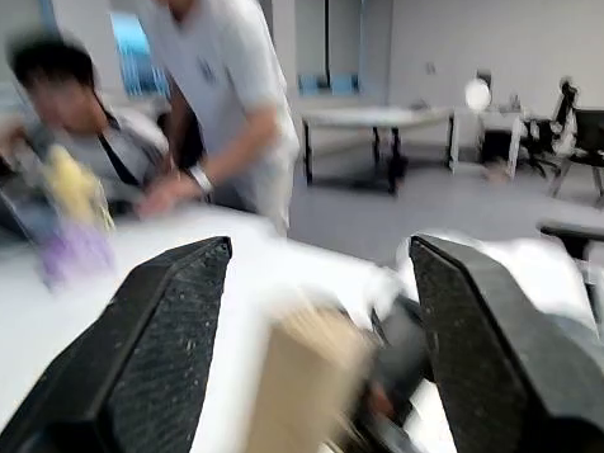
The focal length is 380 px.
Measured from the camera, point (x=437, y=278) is 8.1 centimeters away.
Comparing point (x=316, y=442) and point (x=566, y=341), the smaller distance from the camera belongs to point (x=566, y=341).
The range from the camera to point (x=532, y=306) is 6.3 centimeters.
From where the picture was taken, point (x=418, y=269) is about 9.3 centimeters away.
